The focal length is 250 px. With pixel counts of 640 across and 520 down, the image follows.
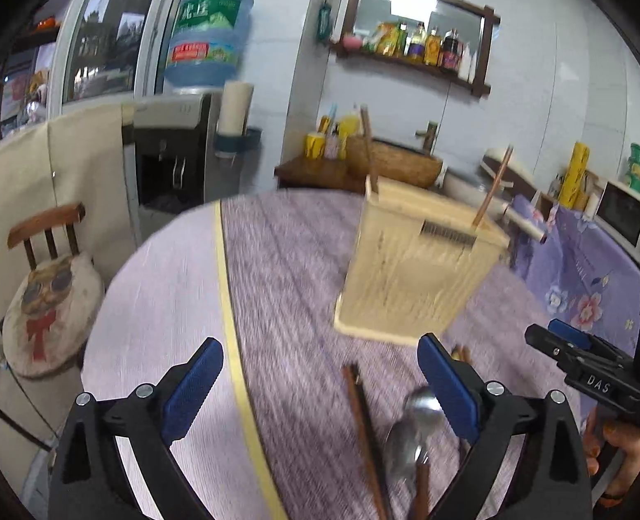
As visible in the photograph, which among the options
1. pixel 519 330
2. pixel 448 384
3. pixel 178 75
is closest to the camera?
pixel 448 384

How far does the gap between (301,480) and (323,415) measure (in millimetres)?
63

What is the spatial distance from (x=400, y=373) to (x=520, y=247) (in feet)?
2.534

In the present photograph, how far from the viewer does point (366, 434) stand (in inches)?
6.83

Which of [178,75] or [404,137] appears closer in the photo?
[178,75]

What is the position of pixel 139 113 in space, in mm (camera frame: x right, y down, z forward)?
(-586, -485, 562)

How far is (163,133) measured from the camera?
0.598m

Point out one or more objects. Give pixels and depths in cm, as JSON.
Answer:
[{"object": "purple tablecloth", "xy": [286, 270], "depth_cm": 34.6}, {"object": "cream utensil holder", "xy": [418, 274], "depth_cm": 21.6}]

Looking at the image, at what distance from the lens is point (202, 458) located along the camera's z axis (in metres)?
0.131

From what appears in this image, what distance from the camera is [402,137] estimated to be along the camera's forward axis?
3.475 ft

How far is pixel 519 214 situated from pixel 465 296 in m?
0.688

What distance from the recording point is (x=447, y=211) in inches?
9.67

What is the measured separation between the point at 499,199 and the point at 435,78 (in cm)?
67.4

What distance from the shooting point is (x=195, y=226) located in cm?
39.1

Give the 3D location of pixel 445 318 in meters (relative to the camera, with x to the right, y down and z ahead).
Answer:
(0.136, 0.063, 0.245)

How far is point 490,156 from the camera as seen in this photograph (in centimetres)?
86.0

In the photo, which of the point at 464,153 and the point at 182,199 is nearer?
the point at 182,199

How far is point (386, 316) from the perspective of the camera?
254 millimetres
